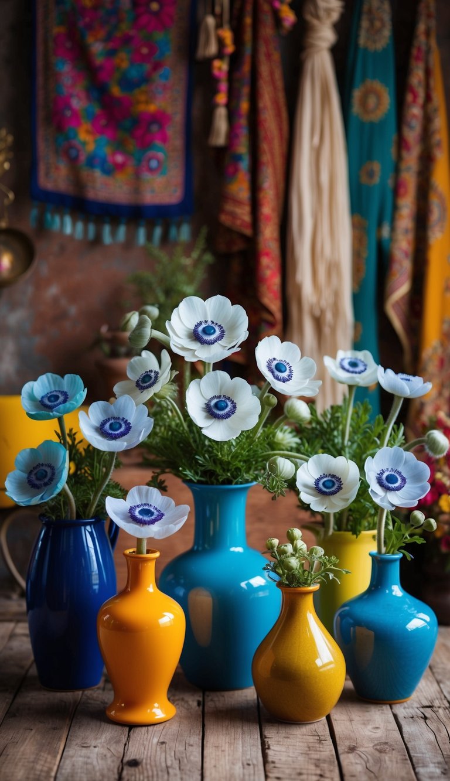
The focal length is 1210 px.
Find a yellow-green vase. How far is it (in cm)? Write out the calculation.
Position in the image: (299, 661)
Edges: (297, 588), (300, 721)
Size in the image = sqrt((300 - 297)**2 + (721 - 588)**2) = 133 px
Physical size ~ 12.6 cm
Depth = focal length * physical size / size in the image = 1210 * 12.6 / 133 = 114.6 cm
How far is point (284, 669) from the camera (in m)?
1.136
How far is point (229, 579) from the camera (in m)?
1.221
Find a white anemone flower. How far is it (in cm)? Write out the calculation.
Position in the image: (147, 513)
Edges: (105, 506), (185, 519)
Size in the image = sqrt((185 - 105)**2 + (519 - 506)**2) = 81 px
Physical size ~ 7.6 cm
Depth = focal length * physical size / size in the image = 1210 * 7.6 / 81 = 113.5 cm
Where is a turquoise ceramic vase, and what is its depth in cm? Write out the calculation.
Position in the image: (221, 591)
Edges: (218, 487), (224, 689)
Size in the image = sqrt((224 - 218)**2 + (689 - 487)**2) = 202 px
Physical size ~ 20.7 cm
Depth = focal length * physical size / size in the image = 1210 * 20.7 / 202 = 124.0 cm
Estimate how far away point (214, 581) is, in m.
1.221
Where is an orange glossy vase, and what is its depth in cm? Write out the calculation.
Position in the image: (140, 644)
Edges: (140, 555), (140, 723)
Size in the image = 723 - 555 = 168 px
Physical size ~ 16.1 cm
Depth = focal length * physical size / size in the image = 1210 * 16.1 / 168 = 116.0 cm
